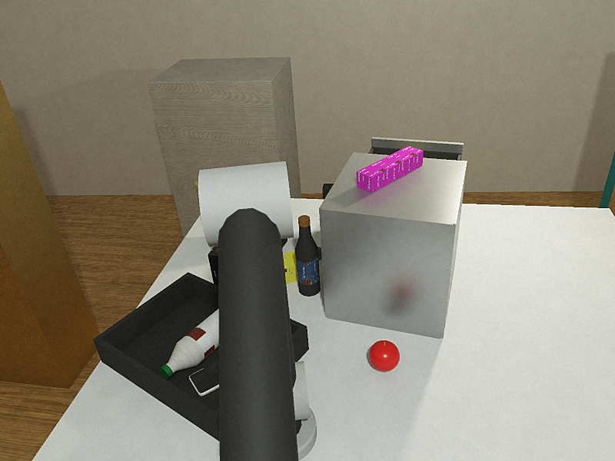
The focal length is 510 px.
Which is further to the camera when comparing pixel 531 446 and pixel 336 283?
pixel 336 283

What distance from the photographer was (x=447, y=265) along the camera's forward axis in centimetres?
109.2

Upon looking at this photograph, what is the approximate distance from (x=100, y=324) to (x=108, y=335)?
168.5 centimetres

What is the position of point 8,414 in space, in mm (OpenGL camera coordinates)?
(-1337, -824, -2262)

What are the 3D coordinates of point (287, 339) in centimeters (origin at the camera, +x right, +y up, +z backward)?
(-2.3, -12.4, -57.5)

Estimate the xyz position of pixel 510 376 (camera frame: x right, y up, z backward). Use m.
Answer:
(0.442, -0.318, -1.103)

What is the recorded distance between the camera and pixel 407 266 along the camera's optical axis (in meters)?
1.13

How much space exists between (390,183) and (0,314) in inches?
72.47

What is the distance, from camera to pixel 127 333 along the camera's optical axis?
4.071 feet

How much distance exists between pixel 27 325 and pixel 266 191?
1.96 metres

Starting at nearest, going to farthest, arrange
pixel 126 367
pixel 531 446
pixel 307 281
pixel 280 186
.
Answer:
pixel 280 186 < pixel 531 446 < pixel 126 367 < pixel 307 281

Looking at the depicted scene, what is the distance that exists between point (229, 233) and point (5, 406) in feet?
7.42

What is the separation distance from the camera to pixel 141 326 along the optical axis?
4.174ft

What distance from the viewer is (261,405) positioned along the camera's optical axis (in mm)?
508

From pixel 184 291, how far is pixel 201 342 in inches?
9.54

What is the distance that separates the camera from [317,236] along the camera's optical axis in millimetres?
1621

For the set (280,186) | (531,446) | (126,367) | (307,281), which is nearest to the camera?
(280,186)

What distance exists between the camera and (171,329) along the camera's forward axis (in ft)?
4.24

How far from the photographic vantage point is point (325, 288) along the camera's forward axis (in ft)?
4.08

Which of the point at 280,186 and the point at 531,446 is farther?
the point at 531,446

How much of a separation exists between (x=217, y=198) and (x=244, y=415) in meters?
0.26

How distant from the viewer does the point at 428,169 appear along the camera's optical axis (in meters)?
1.25

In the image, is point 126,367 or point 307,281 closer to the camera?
point 126,367
